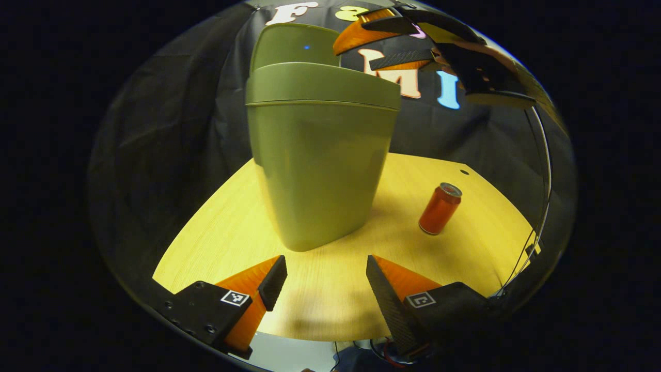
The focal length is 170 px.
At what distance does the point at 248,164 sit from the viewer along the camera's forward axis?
1.713 ft

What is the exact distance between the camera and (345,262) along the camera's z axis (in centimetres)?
23.3

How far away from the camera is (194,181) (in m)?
0.542

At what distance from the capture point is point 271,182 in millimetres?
165

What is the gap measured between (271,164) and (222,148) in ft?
2.562

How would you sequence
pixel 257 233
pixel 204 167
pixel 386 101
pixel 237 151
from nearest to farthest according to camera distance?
pixel 386 101 → pixel 257 233 → pixel 204 167 → pixel 237 151

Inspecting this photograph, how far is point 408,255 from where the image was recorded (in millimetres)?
241

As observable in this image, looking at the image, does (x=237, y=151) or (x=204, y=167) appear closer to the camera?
(x=204, y=167)

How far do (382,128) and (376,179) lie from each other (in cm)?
9.1

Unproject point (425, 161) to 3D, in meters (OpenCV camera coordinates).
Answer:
(0.429, -0.137, 0.645)

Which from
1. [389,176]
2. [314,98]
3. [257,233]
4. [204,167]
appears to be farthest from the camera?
[204,167]

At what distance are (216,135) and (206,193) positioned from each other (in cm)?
34.0

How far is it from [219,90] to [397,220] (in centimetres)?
96.8

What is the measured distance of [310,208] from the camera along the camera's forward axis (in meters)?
0.194

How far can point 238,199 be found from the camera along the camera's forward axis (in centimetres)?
34.8

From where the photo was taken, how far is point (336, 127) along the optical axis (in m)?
0.147

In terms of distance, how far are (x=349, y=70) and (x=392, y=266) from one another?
0.203 metres

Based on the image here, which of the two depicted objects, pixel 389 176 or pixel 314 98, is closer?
pixel 314 98

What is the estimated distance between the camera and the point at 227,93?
21.82 inches

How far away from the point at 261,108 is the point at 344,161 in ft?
0.352

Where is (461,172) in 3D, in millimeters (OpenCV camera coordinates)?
(606, -80, 576)

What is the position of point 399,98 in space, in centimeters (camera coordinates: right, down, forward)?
(8.9, -13.1, 16.9)
